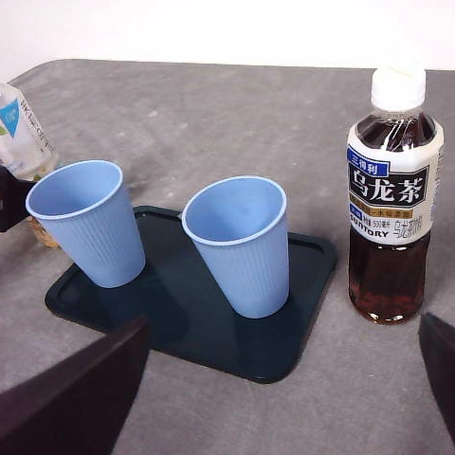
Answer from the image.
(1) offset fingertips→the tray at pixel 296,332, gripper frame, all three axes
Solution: right by 0.010 m; down by 0.145 m; forward by 0.204 m
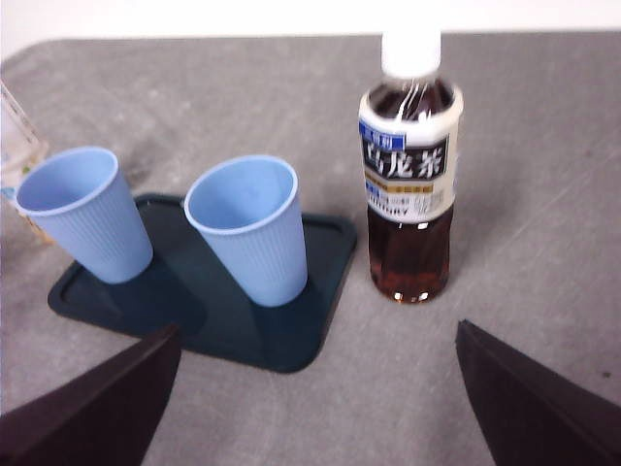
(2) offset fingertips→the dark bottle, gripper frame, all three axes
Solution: right by 0.055 m; up by 0.010 m; forward by 0.147 m
